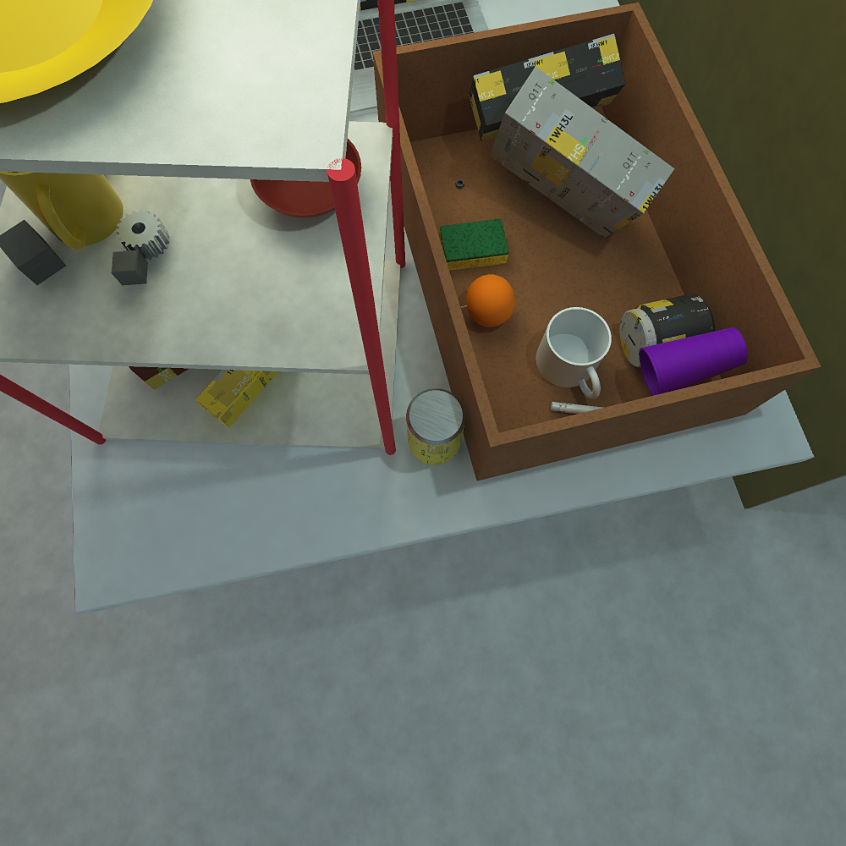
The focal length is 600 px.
**Question:** I need to know: is the spot at pixel [431, 207] over 66 cm from the camera? True or false?
**Answer:** true

**Question:** depth of the cup at [691, 359]
(in centimeters) Tell me briefly.
**Answer:** It's roughly 74.6 cm from the lens.

**Question:** Give me the direct distance from the spot at pixel [663, 376] to the jar at [663, 323]. (in centimeters) Tell me briefly.
**Answer:** roughly 9.0 cm

**Question:** What's the camera's distance to the block at [30, 252] (centimeters)? Tell me briefly.
**Answer:** The camera is 57.5 cm from the block at [30, 252].

**Question:** What margin of depth does the spot at pixel [663, 376] have over the spot at pixel [255, 85] (centimeters)? Tell me briefly.
**Answer:** Something like 41.5 cm.

**Question:** camera to the box at [567, 67] distance pls
(in centimeters) Tell me briefly.
**Answer:** Depth: 83.6 cm.

